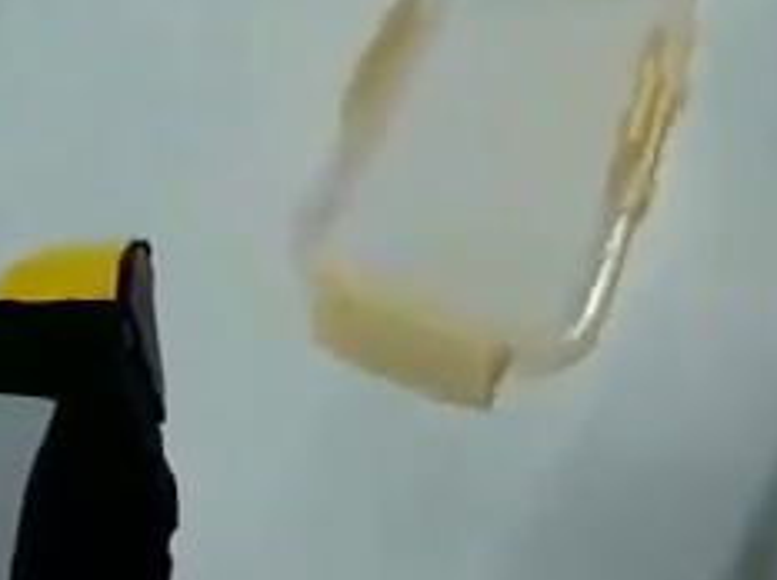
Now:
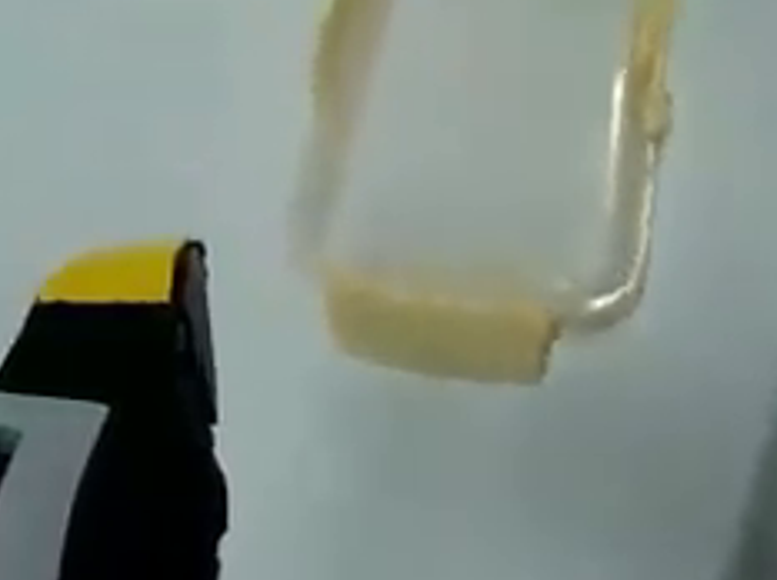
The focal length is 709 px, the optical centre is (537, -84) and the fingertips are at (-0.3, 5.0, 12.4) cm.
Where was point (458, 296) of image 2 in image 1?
[432, 313]
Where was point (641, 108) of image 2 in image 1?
[623, 185]
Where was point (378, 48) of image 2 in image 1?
[406, 88]
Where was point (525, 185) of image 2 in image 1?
[511, 229]
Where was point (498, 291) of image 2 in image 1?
[469, 315]
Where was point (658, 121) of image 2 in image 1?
[638, 198]
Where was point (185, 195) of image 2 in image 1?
[207, 183]
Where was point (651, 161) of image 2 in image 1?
[622, 231]
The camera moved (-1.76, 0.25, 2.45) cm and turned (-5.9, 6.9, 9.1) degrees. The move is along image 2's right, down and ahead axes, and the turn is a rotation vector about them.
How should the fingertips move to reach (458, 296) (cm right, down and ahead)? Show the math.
Same point in image 1: (432, 313)
Lens distortion: significant, but it mostly cancels in the depth
Corrected for the turn = (432, 313) rotated by (5.9, -6.9, -9.1) degrees = (408, 246)
Disparity in x = 408 − 458 = -50 px
Pixels from centre = 408 − 537 = -129 px
Depth = (focal length × move right − pixels from centre × move ahead) ÷ disparity = (709 × (-1.76) − (-129) × 2.45) ÷ (-50) = (-1247.84 − (-316.05)) ÷ (-50) = -931.79 ÷ (-50) = 18.6 cm
Right of the camera ≈ -2.3 cm
Down from the camera ≈ 11.1 cm
Offset = (right, down, depth) − fingertips = (-2.3, 11.1, 18.6) − (-0.3, 5.0, 12.4) = (-2.0, 6.1, 6.2) cm
Between the fingers? no
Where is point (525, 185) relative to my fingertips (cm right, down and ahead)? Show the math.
Same point in image 1: (511, 229)
Lens distortion: significant, but it mostly cancels in the depth
Corrected for the turn = (511, 229) rotated by (5.9, -6.9, -9.1) degrees = (471, 154)
Disparity in x = 471 − 525 = -54 px
Pixels from centre = 471 − 537 = -66 px
Depth = (focal length × move right − pixels from centre × move ahead) ÷ disparity = (709 × (-1.76) − (-66) × 2.45) ÷ (-54) = (-1247.84 − (-161.7)) ÷ (-54) = -1086.14 ÷ (-54) = 20.1 cm
Right of the camera ≈ -0.4 cm
Down from the camera ≈ 8.1 cm
Offset = (right, down, depth) − fingertips = (-0.4, 8.1, 20.1) − (-0.3, 5.0, 12.4) = (-0.1, 3.1, 7.7) cm
Between the fingers? no
